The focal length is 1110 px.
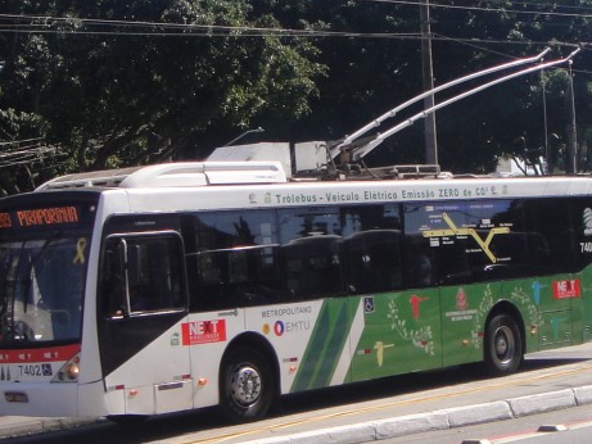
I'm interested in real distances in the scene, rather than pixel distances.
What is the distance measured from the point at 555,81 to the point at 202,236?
2592 centimetres

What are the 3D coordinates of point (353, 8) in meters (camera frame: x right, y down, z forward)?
(1.92, -7.10, 37.17)

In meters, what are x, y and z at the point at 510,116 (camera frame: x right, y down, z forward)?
(7.18, -3.55, 37.47)

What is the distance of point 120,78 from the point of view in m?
24.8

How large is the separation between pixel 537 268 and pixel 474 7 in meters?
19.2

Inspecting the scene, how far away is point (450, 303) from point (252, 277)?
13.4ft

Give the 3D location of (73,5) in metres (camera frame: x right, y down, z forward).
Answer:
(-4.98, -4.85, 25.00)

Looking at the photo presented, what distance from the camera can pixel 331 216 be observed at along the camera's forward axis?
15.7 metres

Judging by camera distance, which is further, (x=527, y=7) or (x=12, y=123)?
(x=527, y=7)

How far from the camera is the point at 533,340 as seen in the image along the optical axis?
62.0ft

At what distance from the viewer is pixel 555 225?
62.8 feet

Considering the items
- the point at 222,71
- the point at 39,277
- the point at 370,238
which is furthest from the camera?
the point at 222,71

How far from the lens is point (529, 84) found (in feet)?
122

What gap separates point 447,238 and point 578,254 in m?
3.37

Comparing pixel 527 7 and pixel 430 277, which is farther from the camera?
pixel 527 7

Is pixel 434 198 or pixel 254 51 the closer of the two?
pixel 434 198

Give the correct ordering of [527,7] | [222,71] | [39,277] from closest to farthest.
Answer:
[39,277] → [222,71] → [527,7]

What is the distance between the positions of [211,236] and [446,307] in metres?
4.71

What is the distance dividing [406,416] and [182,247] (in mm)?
3415

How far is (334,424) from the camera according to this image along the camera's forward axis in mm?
13880

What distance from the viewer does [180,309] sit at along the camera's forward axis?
13545 millimetres

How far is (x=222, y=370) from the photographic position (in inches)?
554

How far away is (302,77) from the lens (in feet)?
93.5
